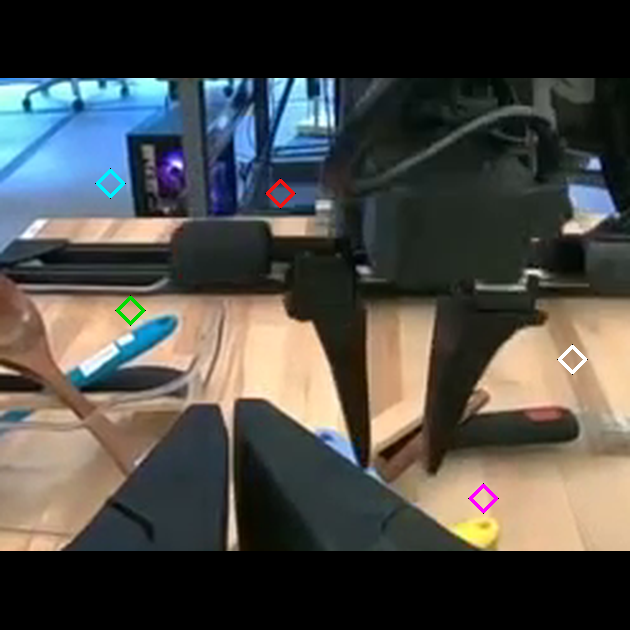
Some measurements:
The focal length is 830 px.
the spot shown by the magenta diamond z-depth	0.50m
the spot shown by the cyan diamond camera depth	3.59m
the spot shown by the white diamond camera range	0.63m
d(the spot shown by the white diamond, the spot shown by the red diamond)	2.41m
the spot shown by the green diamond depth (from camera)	0.70m
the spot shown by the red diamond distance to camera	2.98m
